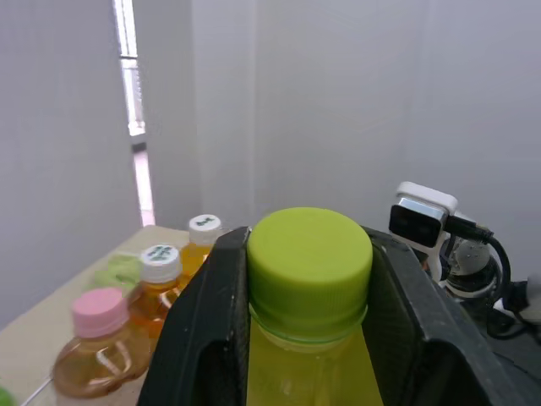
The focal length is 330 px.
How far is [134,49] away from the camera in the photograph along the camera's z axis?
888mm

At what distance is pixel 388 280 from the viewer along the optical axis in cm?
7.0

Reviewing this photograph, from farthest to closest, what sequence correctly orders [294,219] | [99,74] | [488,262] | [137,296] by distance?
[99,74], [488,262], [137,296], [294,219]

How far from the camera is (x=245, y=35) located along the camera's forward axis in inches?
38.77

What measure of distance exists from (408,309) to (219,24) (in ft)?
3.195

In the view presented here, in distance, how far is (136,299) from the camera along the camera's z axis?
257 mm

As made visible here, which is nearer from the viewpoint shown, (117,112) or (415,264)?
(415,264)

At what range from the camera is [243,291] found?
0.074 meters

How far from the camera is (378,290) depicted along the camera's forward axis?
0.075 m

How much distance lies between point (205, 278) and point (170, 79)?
3.046 ft

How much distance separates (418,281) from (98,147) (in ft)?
3.029

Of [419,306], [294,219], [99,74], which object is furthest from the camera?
[99,74]

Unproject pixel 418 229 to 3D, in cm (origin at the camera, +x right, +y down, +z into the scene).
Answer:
(11.7, 2.1, 26.2)

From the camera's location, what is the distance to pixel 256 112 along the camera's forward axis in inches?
41.34

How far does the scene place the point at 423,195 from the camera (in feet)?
0.892

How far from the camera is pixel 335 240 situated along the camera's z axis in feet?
0.270

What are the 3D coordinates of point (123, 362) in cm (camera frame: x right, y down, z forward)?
(-9.5, 10.3, 21.4)

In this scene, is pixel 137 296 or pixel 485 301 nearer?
pixel 137 296

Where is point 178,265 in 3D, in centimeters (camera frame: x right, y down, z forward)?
(-7.2, 4.9, 26.2)

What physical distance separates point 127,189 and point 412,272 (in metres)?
0.990

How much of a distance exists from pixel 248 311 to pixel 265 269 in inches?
0.54

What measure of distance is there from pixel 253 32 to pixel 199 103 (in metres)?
0.304

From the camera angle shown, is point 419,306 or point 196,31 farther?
point 196,31
